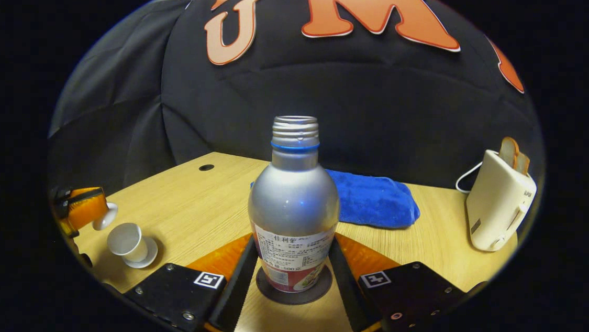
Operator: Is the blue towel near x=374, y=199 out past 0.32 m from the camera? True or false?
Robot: false
